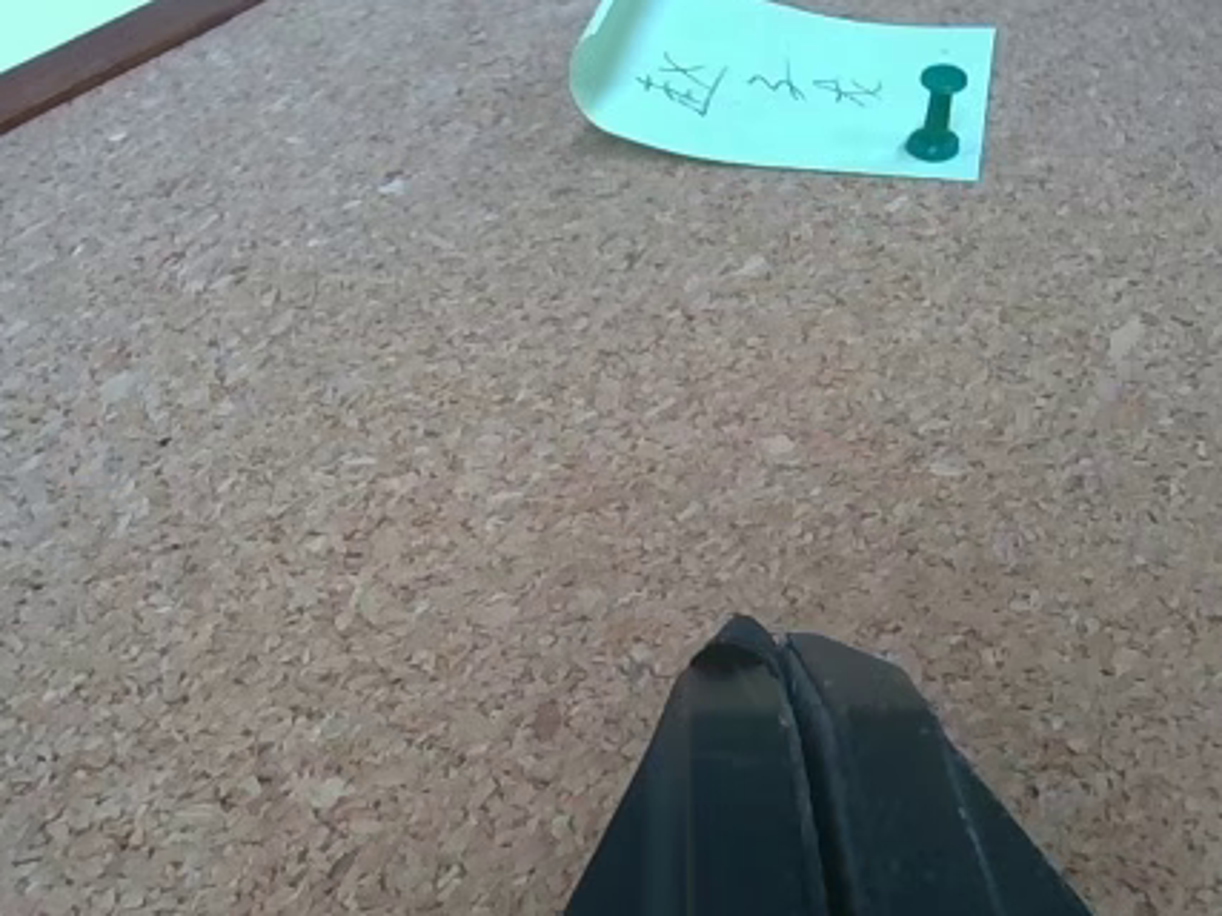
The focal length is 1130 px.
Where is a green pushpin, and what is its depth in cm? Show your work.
Pixel: (937, 118)
Endpoints: (931, 162), (940, 65)
Span in the image = √((940 − 931)² + (162 − 65)²) = 97 px
True span ≈ 1.4 cm
Depth = focal length × true span ÷ span in the image = 1130 × 1.4 ÷ 97 = 16.3 cm
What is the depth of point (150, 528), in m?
0.13
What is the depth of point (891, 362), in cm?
13.9
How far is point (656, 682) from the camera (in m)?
0.11
